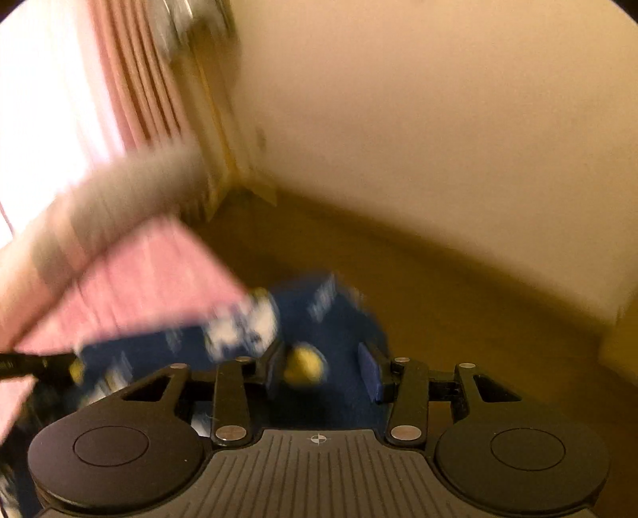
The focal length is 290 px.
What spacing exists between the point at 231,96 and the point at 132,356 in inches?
70.81

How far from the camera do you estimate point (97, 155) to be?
1155mm

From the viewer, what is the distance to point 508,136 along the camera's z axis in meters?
0.67

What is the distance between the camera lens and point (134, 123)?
119.6cm

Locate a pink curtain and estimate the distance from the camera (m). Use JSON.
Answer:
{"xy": [132, 80], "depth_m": 1.071}

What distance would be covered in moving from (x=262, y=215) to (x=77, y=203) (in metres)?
1.26

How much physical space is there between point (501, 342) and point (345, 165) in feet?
3.26

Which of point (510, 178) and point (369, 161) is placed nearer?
point (510, 178)

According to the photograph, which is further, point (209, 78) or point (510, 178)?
point (209, 78)

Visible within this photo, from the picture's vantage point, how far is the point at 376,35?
74.8 centimetres

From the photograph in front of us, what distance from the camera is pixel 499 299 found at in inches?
34.19

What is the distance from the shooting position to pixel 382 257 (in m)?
1.15

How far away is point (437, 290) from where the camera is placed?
96.4 centimetres

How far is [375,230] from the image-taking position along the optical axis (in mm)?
1286

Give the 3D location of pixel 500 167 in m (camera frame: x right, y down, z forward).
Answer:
(0.593, -0.338, 0.758)

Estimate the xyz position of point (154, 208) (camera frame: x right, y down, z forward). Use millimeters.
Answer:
(-271, -113, 446)

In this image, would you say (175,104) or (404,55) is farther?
(175,104)

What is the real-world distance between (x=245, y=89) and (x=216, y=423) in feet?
5.87
